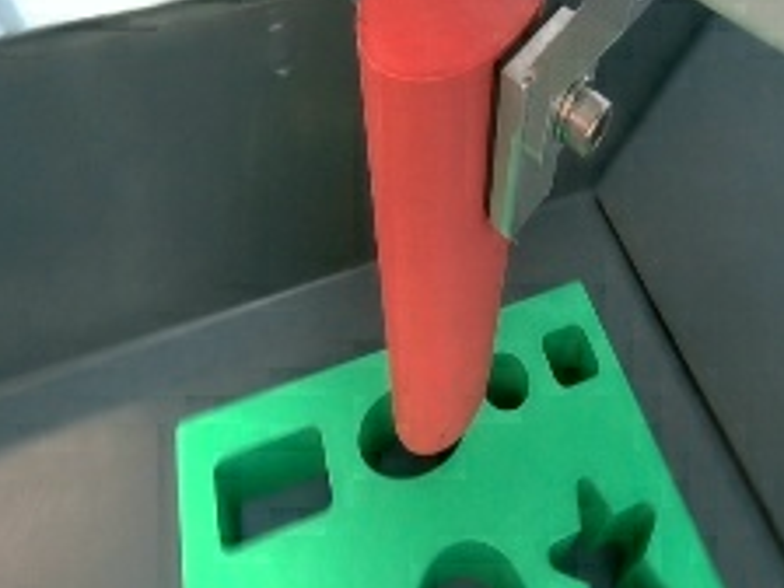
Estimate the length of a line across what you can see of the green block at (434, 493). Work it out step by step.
True size ≈ 23.9 cm
Edges: (180, 493), (677, 493)
Size in pixels = 677 - 180 = 497 px
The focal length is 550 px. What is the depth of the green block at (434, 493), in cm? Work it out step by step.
Depth = focal length × true size / size in pixels = 550 × 23.9 / 497 = 26.4 cm
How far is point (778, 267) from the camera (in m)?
0.32
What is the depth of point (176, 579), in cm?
28.4
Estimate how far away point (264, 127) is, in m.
0.31
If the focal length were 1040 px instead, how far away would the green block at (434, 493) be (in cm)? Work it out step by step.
Depth = focal length × true size / size in pixels = 1040 × 23.9 / 497 = 50.0 cm
